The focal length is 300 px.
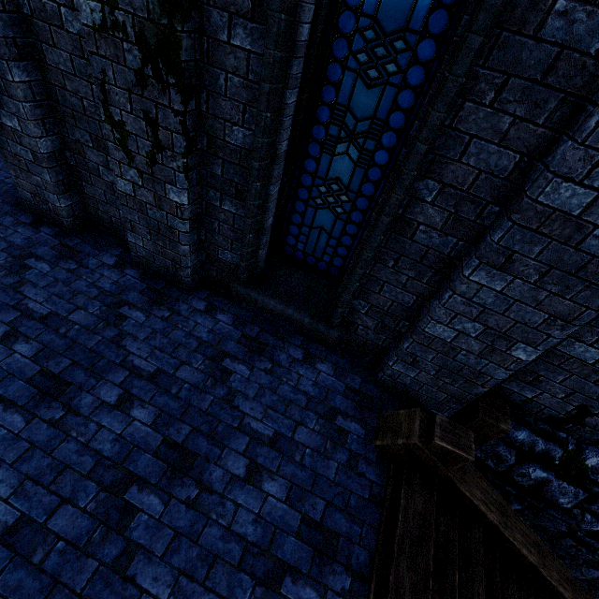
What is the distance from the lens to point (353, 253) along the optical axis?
3713 mm

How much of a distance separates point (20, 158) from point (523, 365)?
21.7 ft

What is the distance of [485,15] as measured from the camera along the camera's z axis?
1.65 metres

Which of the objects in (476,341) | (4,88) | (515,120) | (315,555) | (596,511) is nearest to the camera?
(515,120)

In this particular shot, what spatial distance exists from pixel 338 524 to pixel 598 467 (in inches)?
127

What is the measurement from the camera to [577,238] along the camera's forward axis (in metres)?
2.10

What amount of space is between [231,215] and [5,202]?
393cm

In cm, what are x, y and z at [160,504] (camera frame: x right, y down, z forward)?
(-120, 177, 258)

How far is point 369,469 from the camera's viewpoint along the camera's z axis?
3.18 metres

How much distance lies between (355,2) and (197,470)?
13.7ft

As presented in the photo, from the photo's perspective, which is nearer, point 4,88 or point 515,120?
point 515,120

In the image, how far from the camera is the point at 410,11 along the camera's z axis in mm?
2254

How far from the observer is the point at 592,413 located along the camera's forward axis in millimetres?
3285

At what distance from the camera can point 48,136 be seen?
12.0 feet

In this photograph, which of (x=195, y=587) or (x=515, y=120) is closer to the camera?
(x=515, y=120)

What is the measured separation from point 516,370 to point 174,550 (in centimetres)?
350

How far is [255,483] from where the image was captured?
9.34ft

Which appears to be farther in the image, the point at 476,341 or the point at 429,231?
the point at 476,341

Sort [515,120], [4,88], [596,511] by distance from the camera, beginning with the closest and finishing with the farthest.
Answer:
1. [515,120]
2. [4,88]
3. [596,511]

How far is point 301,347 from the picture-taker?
405 centimetres

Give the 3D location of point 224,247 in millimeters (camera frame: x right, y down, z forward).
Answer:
(-974, -671, 3871)

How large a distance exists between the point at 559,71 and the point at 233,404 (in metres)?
3.77

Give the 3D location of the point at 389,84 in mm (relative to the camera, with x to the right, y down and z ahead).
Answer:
(774, -1841, 2566)
